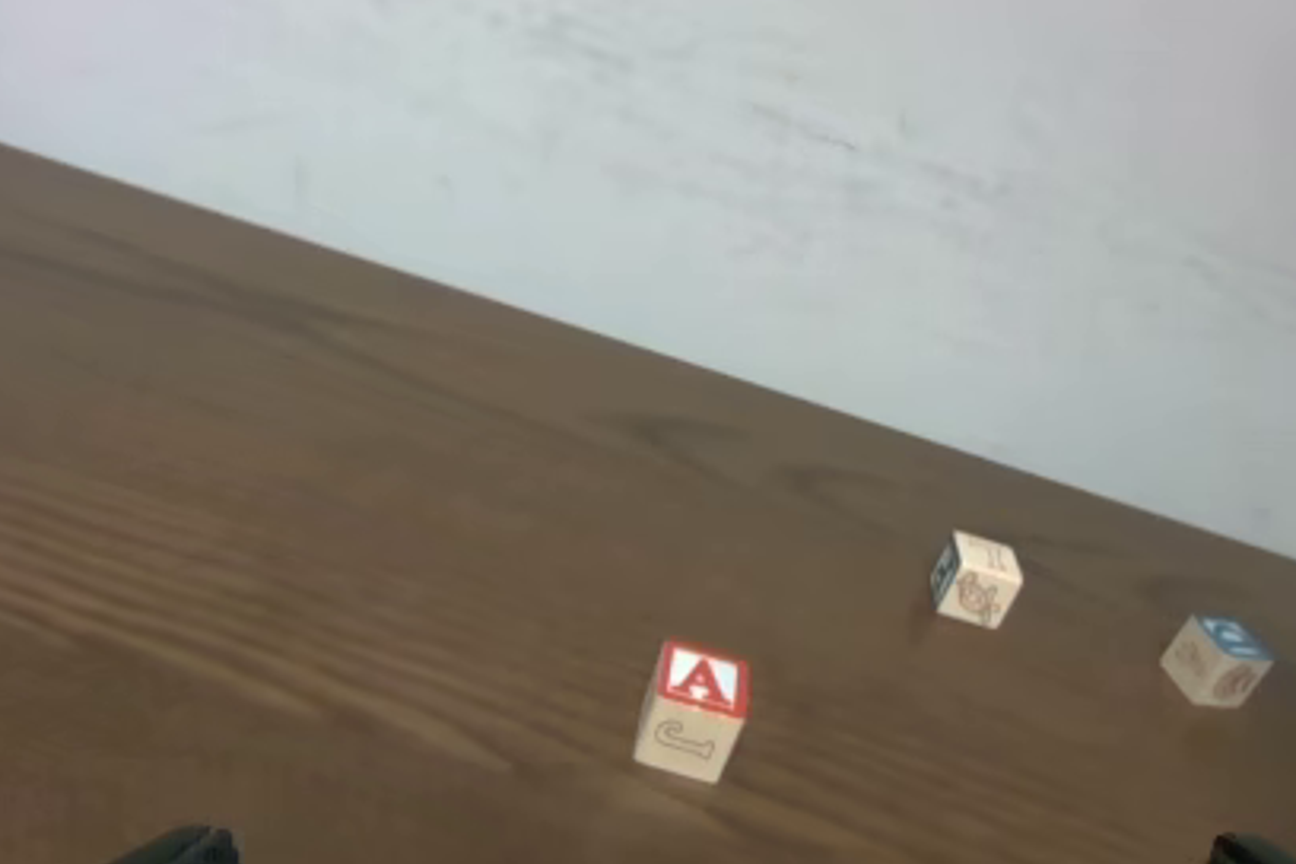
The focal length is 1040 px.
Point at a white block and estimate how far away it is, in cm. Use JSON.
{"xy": [1215, 662], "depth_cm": 46.4}
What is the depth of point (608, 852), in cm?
30.5
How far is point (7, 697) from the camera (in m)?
0.285
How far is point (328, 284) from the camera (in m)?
0.559
